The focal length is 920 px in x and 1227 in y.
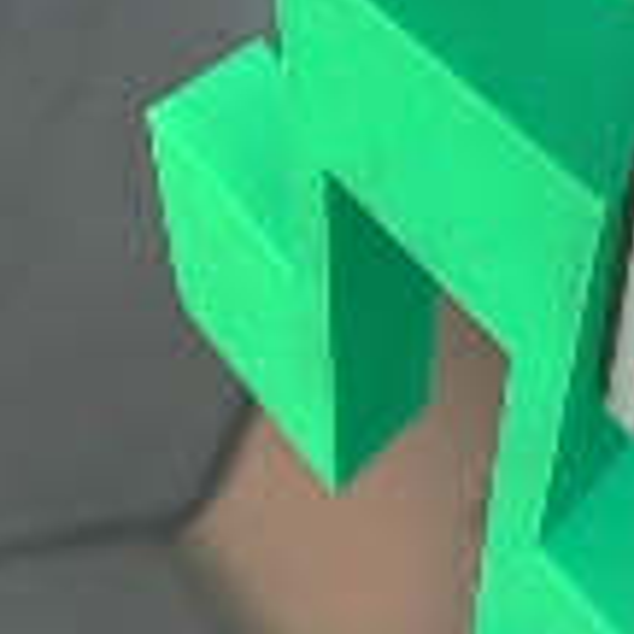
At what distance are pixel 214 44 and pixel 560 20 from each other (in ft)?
1.18

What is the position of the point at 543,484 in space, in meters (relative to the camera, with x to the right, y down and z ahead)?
(0.034, 0.019, 0.136)

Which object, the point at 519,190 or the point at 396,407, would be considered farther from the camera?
the point at 396,407

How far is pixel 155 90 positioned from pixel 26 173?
0.07m

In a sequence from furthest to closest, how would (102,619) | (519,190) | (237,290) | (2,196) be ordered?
(102,619)
(2,196)
(237,290)
(519,190)

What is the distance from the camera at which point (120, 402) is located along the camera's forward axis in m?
0.52

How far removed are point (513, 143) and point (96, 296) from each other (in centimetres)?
41.2

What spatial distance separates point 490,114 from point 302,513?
399 mm

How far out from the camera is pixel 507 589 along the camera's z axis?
155mm

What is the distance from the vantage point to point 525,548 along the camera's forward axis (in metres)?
0.15

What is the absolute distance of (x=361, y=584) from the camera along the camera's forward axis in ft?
1.57

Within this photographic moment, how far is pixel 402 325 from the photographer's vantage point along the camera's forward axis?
0.633ft

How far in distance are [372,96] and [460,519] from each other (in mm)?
331

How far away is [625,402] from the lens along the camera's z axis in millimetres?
121

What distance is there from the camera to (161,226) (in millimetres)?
494

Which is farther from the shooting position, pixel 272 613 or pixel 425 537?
pixel 272 613

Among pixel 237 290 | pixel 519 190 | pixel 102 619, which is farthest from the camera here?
pixel 102 619

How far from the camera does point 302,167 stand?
0.16 metres

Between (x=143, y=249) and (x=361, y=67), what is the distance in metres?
0.37

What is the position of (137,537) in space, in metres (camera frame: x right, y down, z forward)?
(-0.103, 0.097, 0.545)

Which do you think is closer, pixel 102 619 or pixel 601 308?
pixel 601 308

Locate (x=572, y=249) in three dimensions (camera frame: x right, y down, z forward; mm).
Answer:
(32, -6, 113)

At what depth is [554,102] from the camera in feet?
0.39
